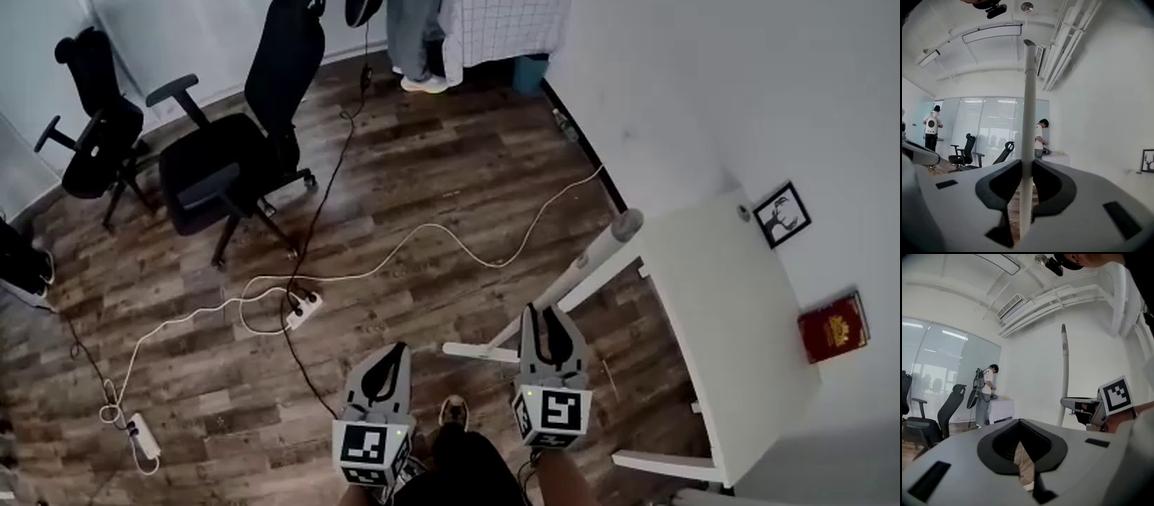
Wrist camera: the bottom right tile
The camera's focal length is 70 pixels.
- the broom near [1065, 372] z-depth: 0.24m
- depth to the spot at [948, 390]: 1.11m
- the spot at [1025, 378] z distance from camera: 1.77m
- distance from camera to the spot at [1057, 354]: 1.36m
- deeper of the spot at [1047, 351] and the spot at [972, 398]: The spot at [1047, 351]
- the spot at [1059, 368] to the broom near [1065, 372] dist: 1.16m
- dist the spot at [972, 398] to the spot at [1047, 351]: 1.81m
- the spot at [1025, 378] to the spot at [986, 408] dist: 1.13m
